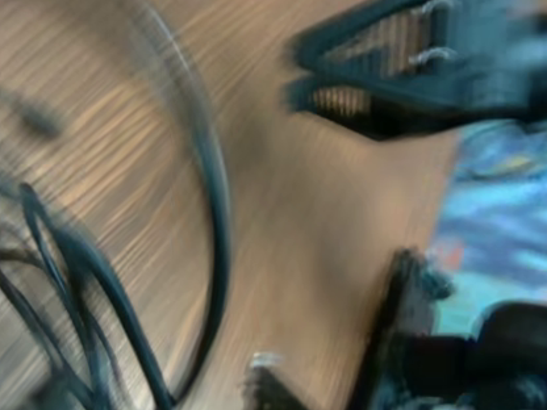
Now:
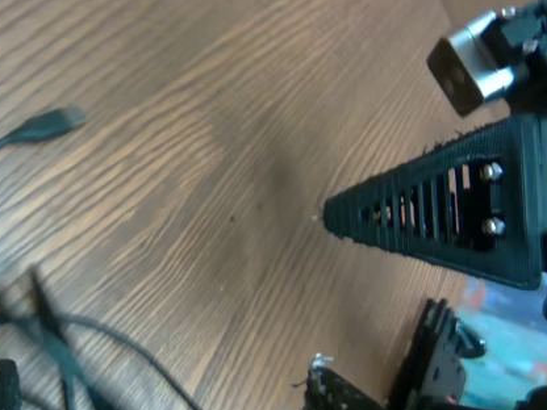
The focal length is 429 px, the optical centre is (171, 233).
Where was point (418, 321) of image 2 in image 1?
[390, 269]
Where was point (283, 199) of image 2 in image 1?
[256, 162]
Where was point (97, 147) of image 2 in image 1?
[87, 123]
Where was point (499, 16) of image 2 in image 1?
out of view
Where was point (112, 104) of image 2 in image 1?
[96, 85]
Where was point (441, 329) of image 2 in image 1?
[412, 272]
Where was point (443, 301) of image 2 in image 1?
[412, 248]
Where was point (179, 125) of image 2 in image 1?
[157, 100]
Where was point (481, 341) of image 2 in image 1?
[451, 281]
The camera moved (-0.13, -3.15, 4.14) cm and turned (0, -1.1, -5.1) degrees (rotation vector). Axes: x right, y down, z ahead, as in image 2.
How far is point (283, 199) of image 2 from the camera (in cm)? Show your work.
In image 1: (256, 162)
Lens distortion: small
Corrected for the turn = (256, 162) rotated by (0, 1.1, 5.1) degrees = (271, 170)
Shift in y = 170 − 199 = -29 px
Pixels from centre = 170 − 233 = -63 px
Depth = (focal length × move down − pixels from centre × move ahead) / shift = (429 × (-3.15) − (-63) × 4.14) / (-29) = (-1351.35 − (-260.82)) / (-29) = -1090.53 / (-29) = 37.6 cm
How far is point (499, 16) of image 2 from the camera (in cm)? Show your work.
In image 1: out of view, so can't triangulate
Depth ≈ 20.0 cm
